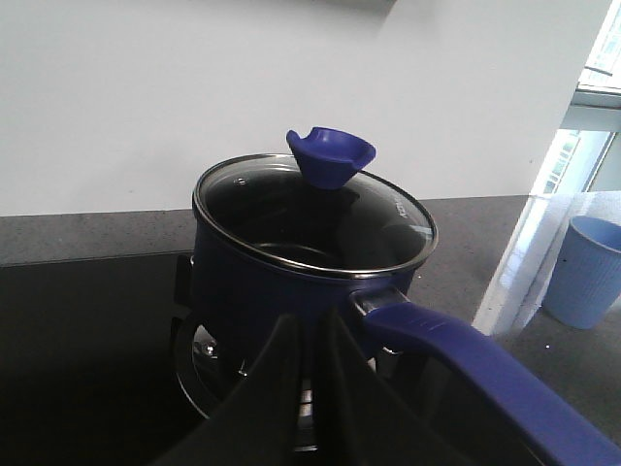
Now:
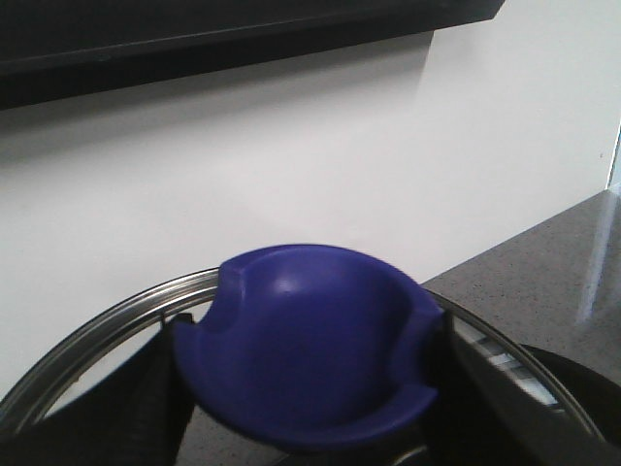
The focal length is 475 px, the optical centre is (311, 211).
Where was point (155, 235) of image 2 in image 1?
[139, 58]
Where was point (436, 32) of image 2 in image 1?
out of view
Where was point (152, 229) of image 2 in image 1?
[138, 52]
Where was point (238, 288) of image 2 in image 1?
moved
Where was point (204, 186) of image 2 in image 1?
[186, 36]
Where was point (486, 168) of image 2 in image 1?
[423, 126]
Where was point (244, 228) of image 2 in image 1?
[208, 85]
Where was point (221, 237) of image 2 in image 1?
[189, 84]
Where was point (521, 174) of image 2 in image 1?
[453, 145]
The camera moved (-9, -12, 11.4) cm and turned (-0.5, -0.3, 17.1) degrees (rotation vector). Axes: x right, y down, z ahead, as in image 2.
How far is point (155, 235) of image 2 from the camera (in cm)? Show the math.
Same point in image 1: (139, 58)
Lens distortion: small
With the camera's turn undone = (139, 58) rotated by (0.5, 0.3, -17.1) degrees = (103, 111)
Parallax in y = 111 - 235 = -124 px
Pixels from centre = 111 - 211 = -100 px
Depth = (focal length × move down - pixels from centre × move ahead) / parallax = (475 × (-12) - (-100) × 11.4) / (-124) = (-5700 - (-1140)) / (-124) = -4560 / (-124) = 36.8 cm
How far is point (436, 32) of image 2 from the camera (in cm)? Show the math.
Same point in image 1: out of view, so can't triangulate
Estimated depth ≈ 46.2 cm
